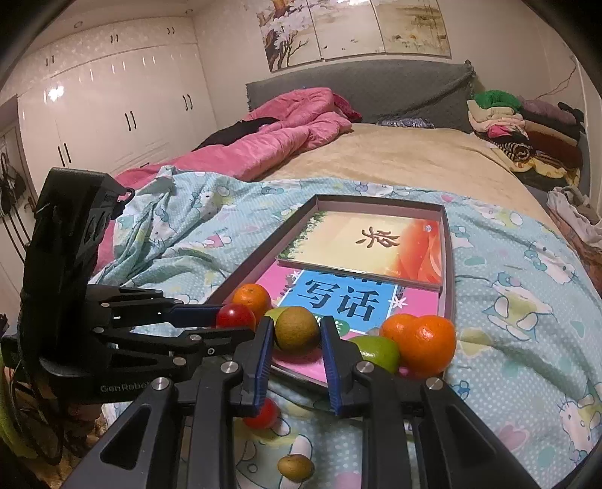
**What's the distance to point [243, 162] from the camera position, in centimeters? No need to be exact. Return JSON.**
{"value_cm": 61}

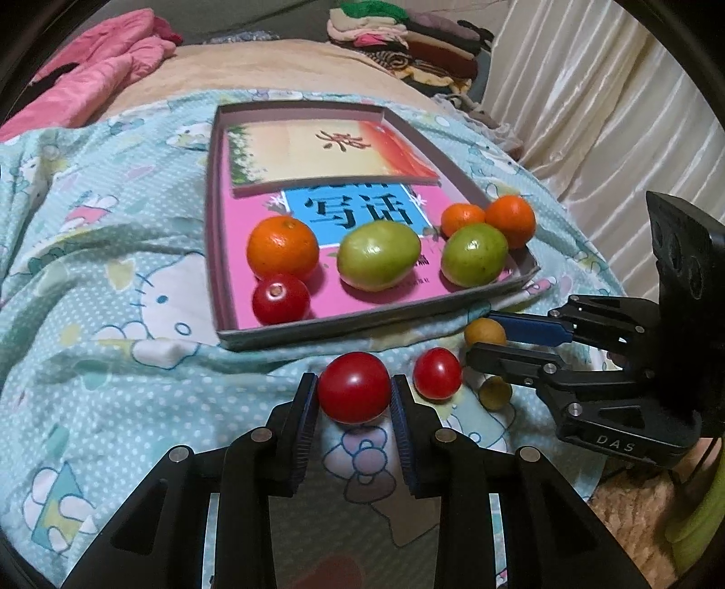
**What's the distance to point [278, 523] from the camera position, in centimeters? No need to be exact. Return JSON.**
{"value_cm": 9}

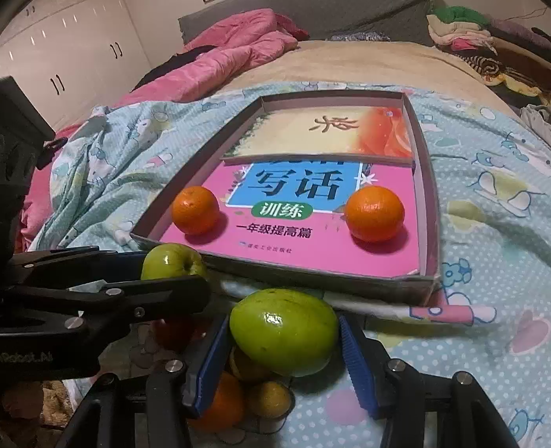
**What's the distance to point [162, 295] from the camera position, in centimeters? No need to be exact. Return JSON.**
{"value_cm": 9}

